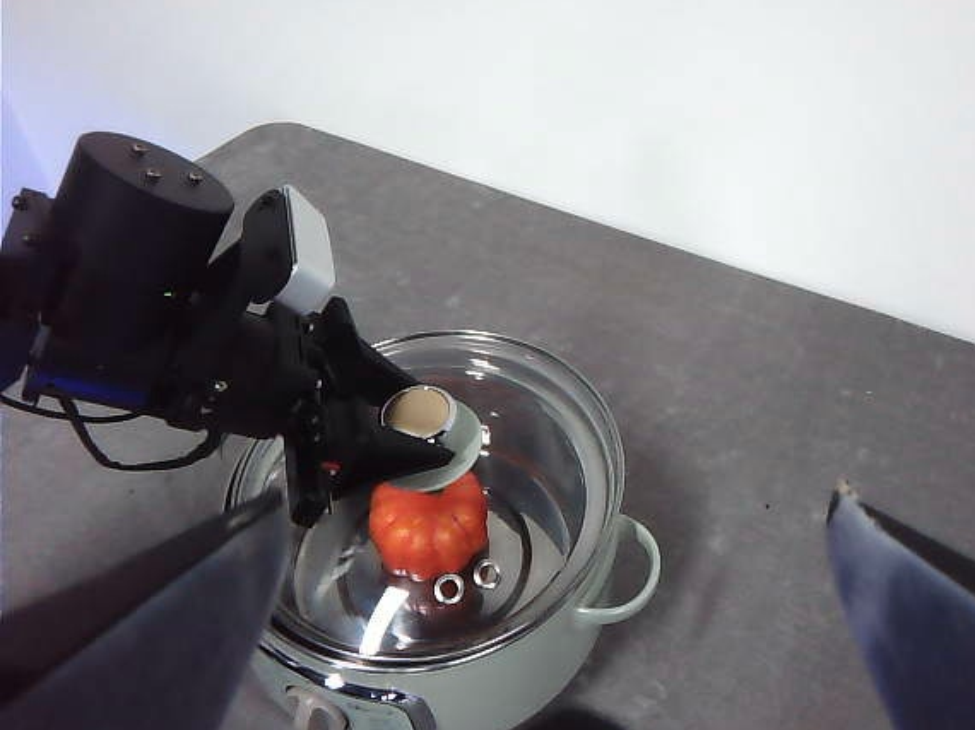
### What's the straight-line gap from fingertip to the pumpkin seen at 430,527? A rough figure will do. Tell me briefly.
Close to 37 cm.

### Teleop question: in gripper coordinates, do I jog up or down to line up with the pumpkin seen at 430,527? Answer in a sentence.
Move the gripper down.

